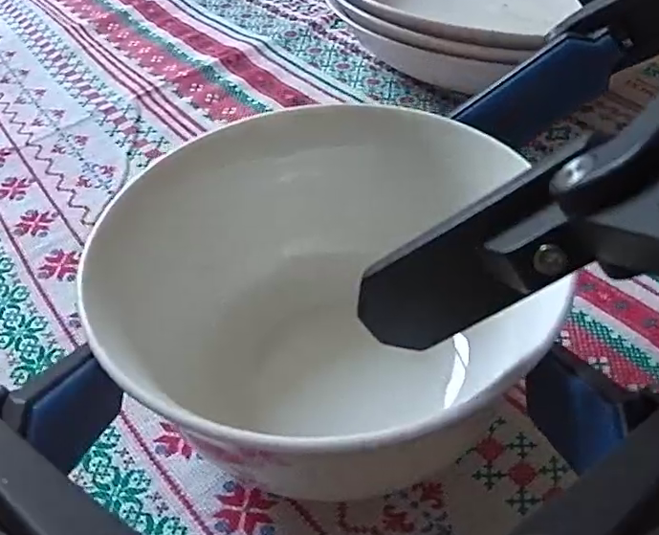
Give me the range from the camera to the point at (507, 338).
15.4 cm

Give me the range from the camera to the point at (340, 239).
19.2 cm

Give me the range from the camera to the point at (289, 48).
35.0 cm

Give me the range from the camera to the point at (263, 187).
18.9 cm

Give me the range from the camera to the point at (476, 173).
17.2 cm

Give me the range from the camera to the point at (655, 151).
8.7 cm

